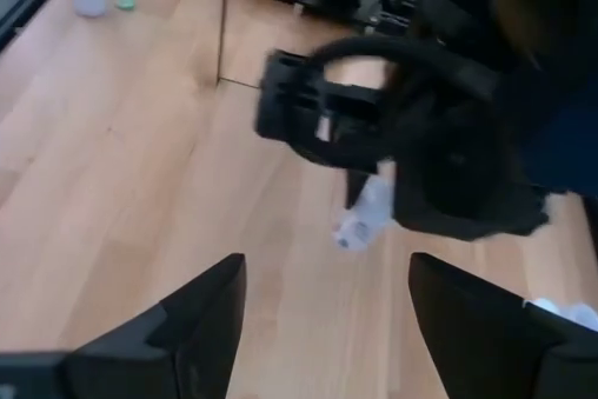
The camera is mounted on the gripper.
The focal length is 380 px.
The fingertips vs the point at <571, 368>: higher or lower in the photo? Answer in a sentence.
In the photo, the fingertips appear higher than the point at <571, 368>.
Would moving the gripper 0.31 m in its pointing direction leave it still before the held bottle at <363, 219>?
No.
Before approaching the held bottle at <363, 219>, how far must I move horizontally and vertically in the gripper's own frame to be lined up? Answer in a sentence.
Aligning the claw with the held bottle at <363, 219> in the gripper's own frame takes 0.040 m right and 0.052 m down.
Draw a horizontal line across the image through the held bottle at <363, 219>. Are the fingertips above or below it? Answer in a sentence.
The fingertips appear below the held bottle at <363, 219> in the image.
